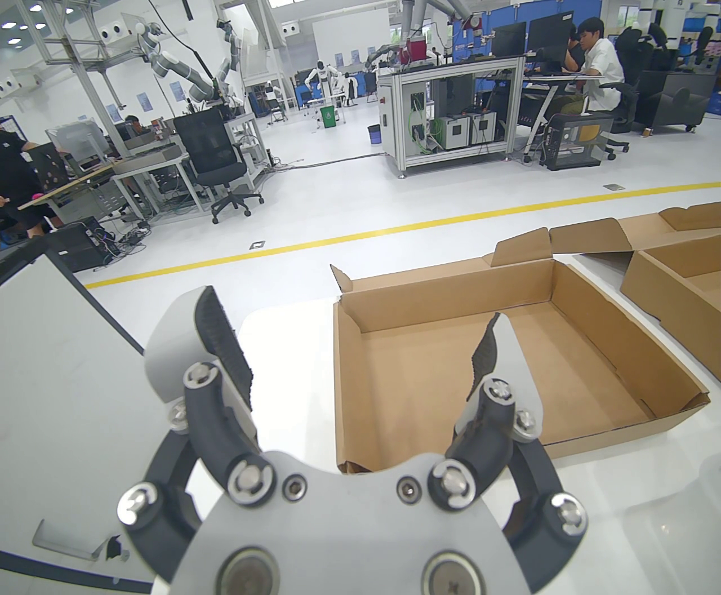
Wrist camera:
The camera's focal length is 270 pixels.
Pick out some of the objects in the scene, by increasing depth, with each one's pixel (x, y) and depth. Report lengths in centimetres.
- open cardboard box: [405, 342]; 38.2 cm
- black computer monitor: [548, 36]; 215.3 cm
- white desk: [554, 82]; 233.6 cm
- black computer case: [84, 244]; 244.5 cm
- black computer monitor: [508, 40]; 256.7 cm
- black armchair: [623, 115]; 268.1 cm
- black office chair: [214, 158]; 285.6 cm
- blue trash bin: [374, 131]; 432.1 cm
- whiteboard: [343, 34]; 496.9 cm
- green trash bin: [328, 112]; 566.5 cm
- white desk: [316, 103]; 617.5 cm

